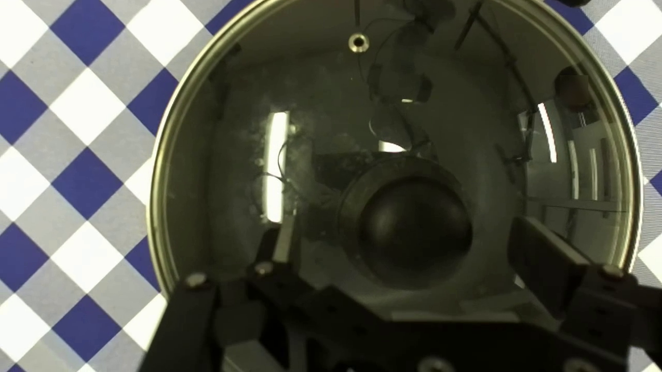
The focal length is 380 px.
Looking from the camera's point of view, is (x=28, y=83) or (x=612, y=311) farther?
(x=28, y=83)

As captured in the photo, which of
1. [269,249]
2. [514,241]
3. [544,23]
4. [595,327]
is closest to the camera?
[595,327]

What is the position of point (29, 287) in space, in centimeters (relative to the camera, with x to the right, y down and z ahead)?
(-24.5, 8.3, 31.0)

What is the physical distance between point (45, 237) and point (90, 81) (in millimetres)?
131

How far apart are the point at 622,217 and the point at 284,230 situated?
0.171 metres

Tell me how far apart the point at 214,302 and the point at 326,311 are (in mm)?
31

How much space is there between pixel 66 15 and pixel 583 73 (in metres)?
0.345

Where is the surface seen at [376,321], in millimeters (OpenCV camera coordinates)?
(10, 31, 87)

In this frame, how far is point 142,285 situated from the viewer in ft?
1.016

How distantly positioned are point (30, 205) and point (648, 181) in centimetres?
49.0

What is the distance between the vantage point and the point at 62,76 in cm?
29.0

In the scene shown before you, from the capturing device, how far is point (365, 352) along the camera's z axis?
0.257 ft

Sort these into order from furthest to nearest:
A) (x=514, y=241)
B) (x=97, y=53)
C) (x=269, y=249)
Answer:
(x=97, y=53) → (x=514, y=241) → (x=269, y=249)

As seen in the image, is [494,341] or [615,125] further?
[615,125]

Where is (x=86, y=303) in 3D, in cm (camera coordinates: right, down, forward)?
(-20.0, 9.6, 31.1)

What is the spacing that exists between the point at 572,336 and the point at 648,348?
5.7 cm

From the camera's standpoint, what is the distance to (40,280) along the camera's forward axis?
30.9 cm

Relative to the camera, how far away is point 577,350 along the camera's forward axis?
0.076 m

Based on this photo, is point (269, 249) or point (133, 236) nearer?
point (269, 249)

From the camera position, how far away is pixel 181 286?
4.11 inches

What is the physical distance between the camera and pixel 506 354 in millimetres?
86

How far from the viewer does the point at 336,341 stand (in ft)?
0.268

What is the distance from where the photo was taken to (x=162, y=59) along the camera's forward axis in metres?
0.288
